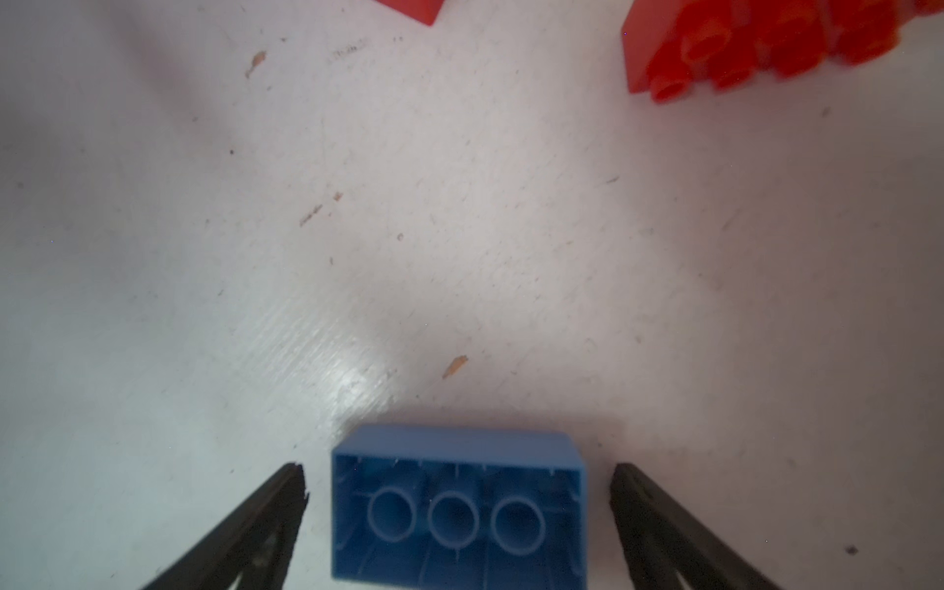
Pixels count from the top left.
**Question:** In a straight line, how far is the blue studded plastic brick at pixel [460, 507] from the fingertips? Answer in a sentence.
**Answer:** Right now, the blue studded plastic brick at pixel [460, 507] is 0.007 meters from the gripper tips.

